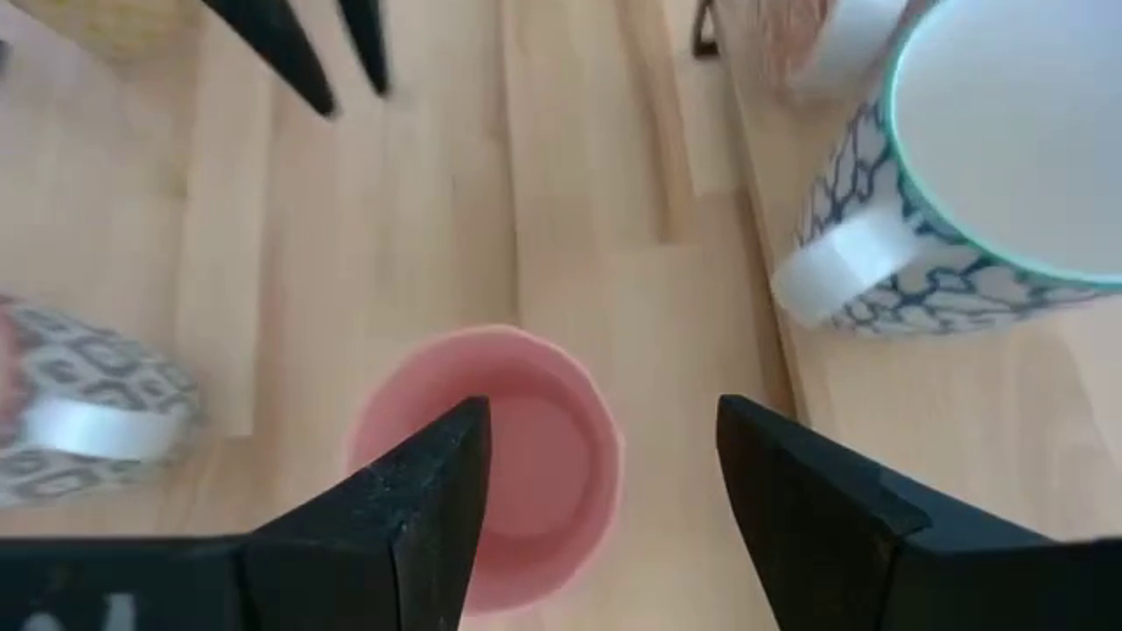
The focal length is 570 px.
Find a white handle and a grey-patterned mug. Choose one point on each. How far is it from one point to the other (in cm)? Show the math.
White handle: pixel (870, 246), depth ≈ 13.6 cm
Grey-patterned mug: pixel (99, 402), depth ≈ 20.5 cm
Gap in the image plane ≈ 25.0 cm
Depth gap = 20.5 - 13.6 = 6.9 cm
Distance = √(gap in the image plane² + depth gap²) = √(25.0² + 6.9²) = 25.9 cm
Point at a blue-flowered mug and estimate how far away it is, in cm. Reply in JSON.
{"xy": [959, 233], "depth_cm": 12.4}
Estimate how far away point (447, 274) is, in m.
0.285
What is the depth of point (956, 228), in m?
0.124
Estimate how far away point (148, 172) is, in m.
0.316
